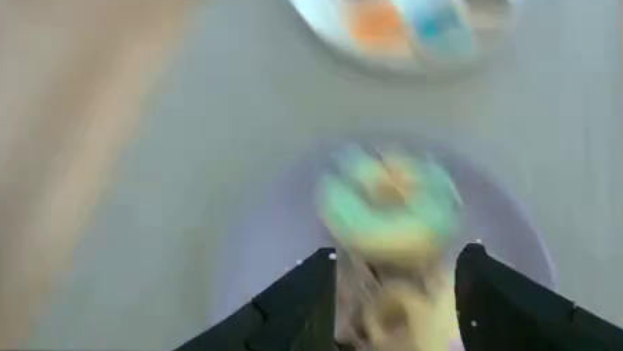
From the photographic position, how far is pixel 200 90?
0.322 m

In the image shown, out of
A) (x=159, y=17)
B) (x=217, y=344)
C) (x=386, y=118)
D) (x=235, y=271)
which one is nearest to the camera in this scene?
(x=217, y=344)

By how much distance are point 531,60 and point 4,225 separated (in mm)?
375

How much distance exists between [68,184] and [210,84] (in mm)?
113

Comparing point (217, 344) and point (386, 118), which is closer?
point (217, 344)

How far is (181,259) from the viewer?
0.899 feet

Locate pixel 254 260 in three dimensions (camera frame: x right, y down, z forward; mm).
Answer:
(-33, 51, 267)

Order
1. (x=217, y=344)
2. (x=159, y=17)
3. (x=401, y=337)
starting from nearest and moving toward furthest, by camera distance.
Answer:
(x=217, y=344) < (x=401, y=337) < (x=159, y=17)

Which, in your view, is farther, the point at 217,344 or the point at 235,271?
the point at 235,271

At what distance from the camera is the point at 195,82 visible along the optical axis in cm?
32.5

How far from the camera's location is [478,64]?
327mm

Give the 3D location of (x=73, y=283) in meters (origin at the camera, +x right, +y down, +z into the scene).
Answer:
(-0.139, 0.064, 0.270)

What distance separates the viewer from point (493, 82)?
0.320 m

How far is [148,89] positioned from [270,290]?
0.279m

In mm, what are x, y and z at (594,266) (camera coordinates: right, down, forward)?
(177, 56, 264)

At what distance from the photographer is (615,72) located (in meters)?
0.322

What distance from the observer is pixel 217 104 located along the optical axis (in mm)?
317

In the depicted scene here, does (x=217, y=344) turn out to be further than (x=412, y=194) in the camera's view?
No

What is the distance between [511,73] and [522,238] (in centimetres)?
12.6

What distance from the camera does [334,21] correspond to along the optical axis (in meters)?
0.329

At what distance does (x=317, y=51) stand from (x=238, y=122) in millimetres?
80

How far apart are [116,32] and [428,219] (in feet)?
0.881

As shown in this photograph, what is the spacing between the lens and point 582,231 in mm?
273
